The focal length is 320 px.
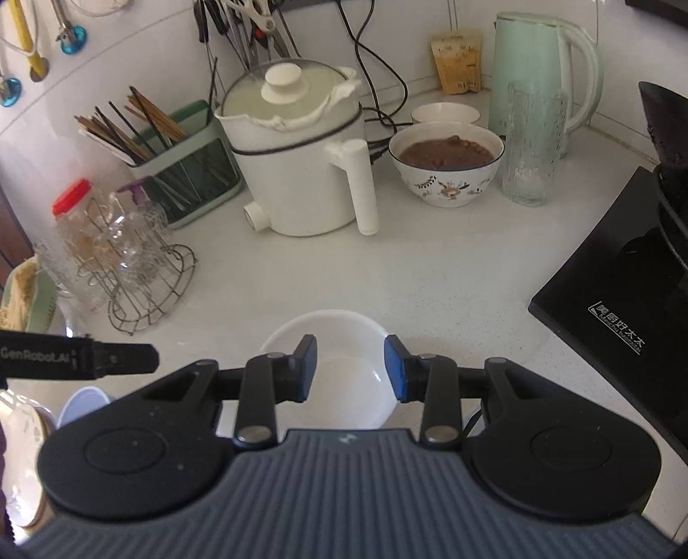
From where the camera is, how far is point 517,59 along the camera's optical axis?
1.168ft

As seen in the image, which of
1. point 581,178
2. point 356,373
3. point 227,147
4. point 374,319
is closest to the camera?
point 356,373

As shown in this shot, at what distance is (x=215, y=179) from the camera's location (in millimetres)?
495

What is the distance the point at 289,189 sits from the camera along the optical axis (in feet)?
1.15

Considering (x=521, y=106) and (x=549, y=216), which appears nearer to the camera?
(x=521, y=106)

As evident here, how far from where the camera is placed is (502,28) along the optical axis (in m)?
0.35

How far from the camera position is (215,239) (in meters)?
0.45

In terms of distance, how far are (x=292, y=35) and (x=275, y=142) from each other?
0.37 m

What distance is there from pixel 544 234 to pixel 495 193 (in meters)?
0.10

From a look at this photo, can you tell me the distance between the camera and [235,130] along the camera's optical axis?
0.31 m

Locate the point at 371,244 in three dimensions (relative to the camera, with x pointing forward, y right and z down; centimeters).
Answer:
(37.7, 2.8, -2.3)

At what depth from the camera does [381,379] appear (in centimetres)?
25.8

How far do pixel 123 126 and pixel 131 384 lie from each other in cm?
40.7

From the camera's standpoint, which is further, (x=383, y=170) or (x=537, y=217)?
(x=383, y=170)

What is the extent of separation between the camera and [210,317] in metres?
0.34

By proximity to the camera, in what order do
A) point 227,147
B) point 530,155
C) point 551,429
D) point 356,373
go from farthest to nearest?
point 227,147, point 530,155, point 356,373, point 551,429

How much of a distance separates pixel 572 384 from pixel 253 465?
0.28 meters

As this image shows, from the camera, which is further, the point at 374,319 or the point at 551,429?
the point at 374,319

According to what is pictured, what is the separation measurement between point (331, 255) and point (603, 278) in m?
0.32

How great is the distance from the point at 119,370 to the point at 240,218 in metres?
0.37

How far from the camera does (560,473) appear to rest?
37 millimetres

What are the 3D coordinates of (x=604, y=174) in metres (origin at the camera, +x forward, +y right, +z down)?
(0.395, 0.440, -0.154)

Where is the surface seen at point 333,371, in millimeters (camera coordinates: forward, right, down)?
(273, -14, 97)
